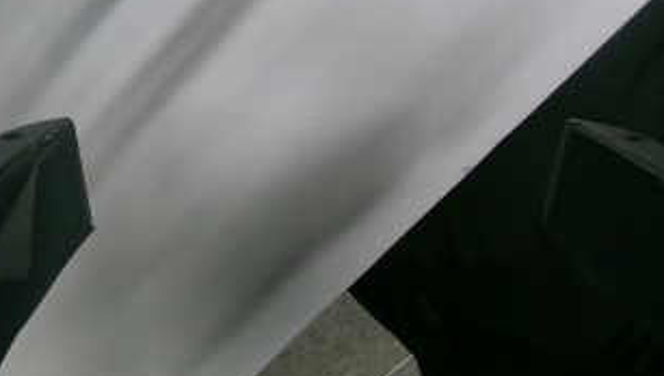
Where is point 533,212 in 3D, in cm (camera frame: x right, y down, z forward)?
(8.1, 1.0, 19.6)

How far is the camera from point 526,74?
0.395 feet

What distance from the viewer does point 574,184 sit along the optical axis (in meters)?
0.09

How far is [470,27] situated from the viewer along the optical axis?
112 millimetres

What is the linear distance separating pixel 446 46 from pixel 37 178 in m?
0.09

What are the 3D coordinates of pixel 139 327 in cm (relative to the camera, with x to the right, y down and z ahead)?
(-5.2, 3.8, 12.4)

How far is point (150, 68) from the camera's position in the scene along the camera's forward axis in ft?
0.33

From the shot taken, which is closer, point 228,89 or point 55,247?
point 55,247

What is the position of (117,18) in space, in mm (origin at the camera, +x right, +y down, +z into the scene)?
(-45, -36, 94)

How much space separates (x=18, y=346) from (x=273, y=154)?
0.08 meters

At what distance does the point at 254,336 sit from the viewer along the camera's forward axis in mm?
134

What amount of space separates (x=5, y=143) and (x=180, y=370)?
0.285 feet

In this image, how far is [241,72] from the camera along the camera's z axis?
104 millimetres

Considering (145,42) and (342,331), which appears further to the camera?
(342,331)

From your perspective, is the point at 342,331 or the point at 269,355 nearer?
the point at 269,355

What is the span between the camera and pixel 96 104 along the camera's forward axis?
0.327 feet

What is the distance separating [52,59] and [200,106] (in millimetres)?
32

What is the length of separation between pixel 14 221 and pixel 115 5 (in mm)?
52

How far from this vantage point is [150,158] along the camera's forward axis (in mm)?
107

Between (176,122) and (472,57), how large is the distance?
0.07 metres

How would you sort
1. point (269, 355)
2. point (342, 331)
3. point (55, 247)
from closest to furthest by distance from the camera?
1. point (55, 247)
2. point (269, 355)
3. point (342, 331)

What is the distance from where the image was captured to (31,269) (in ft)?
0.23

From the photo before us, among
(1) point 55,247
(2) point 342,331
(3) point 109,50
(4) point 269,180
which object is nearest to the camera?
(1) point 55,247
